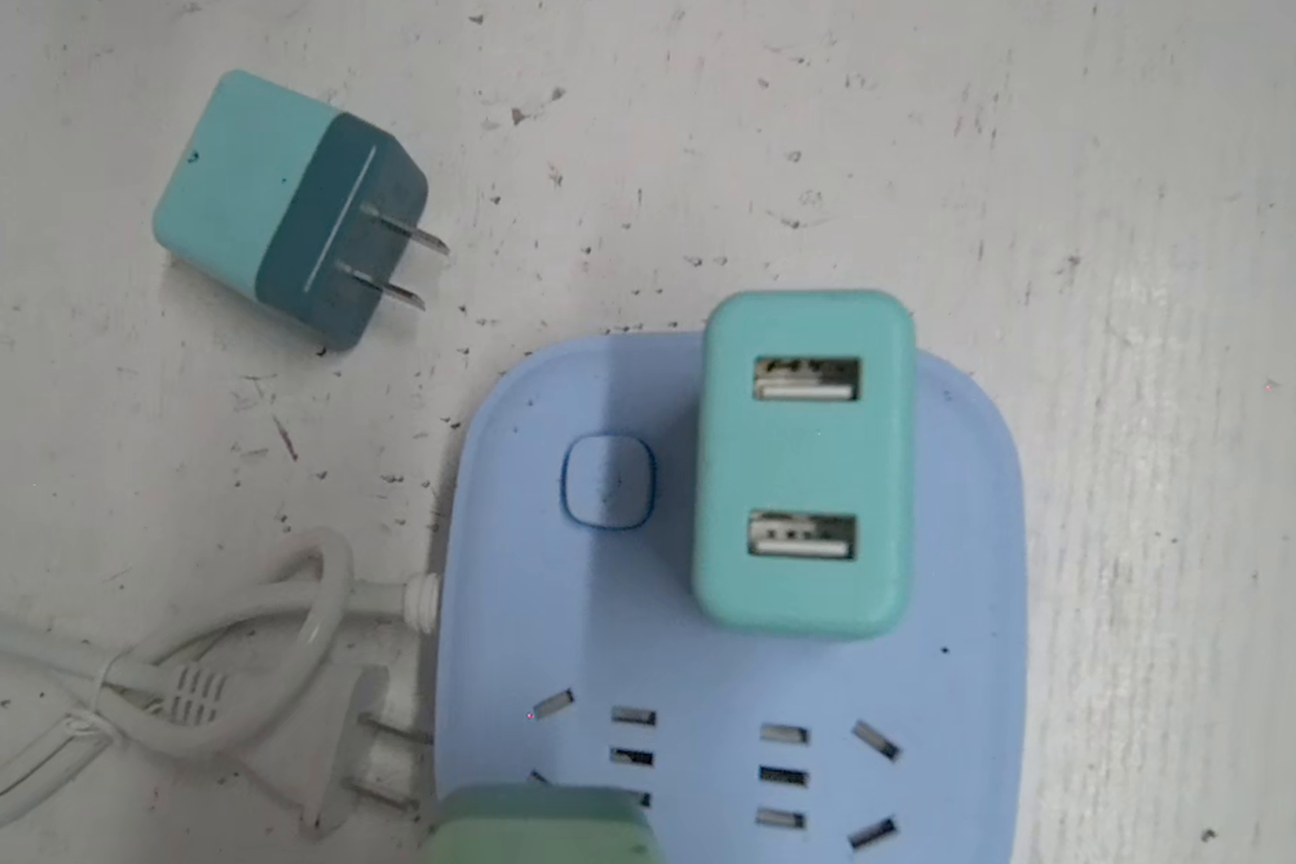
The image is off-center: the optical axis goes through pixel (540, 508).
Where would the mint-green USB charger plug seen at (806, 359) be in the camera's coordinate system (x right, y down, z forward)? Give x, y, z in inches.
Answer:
(1.3, -0.6, 4.5)
